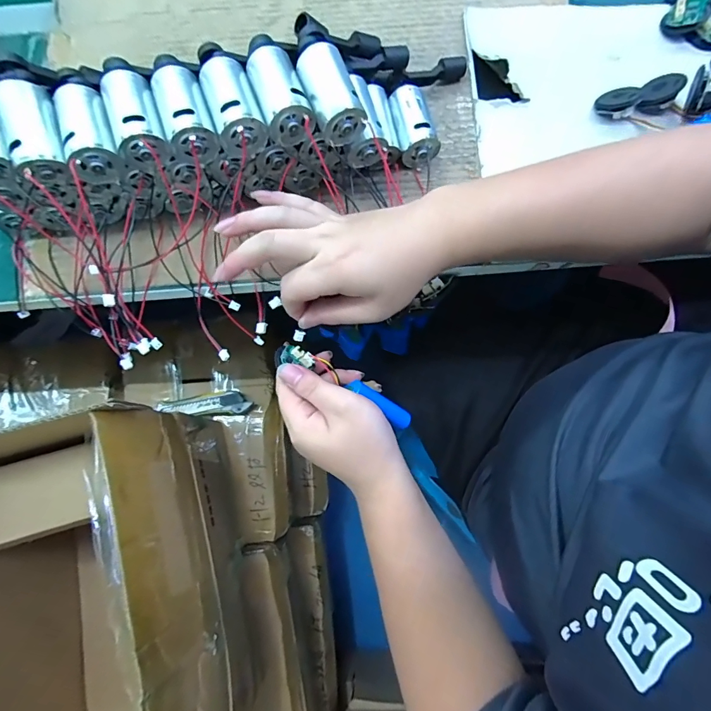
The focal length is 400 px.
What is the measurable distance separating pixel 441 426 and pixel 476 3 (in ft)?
1.489

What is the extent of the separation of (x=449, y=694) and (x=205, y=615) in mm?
227

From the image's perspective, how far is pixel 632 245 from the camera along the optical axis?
0.286m

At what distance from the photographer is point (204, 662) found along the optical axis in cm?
34.7

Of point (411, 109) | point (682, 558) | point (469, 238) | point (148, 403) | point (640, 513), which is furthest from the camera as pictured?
point (148, 403)

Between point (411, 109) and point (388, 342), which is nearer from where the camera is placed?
point (411, 109)

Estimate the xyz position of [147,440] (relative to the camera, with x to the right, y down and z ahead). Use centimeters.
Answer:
(-19.4, 8.0, 37.0)

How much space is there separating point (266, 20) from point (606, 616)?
0.568 meters

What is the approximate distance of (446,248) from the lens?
0.901 ft

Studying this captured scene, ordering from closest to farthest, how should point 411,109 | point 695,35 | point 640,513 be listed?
1. point 640,513
2. point 411,109
3. point 695,35

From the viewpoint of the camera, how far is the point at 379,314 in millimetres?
296

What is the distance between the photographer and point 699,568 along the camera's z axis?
180 mm

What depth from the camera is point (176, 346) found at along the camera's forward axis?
60.1 cm

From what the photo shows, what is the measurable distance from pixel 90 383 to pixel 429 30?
0.629 metres

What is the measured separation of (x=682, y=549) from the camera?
192 millimetres

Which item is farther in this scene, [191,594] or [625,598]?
[191,594]

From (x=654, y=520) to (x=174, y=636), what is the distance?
1.190 ft

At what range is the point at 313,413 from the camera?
1.010ft

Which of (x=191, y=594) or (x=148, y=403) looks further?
(x=148, y=403)

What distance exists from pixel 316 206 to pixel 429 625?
32.4 cm

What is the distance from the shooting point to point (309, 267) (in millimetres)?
275

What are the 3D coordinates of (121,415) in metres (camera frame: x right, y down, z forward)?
(-0.209, 0.054, 0.353)

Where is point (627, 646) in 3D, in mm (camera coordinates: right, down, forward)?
(124, 133, 181)
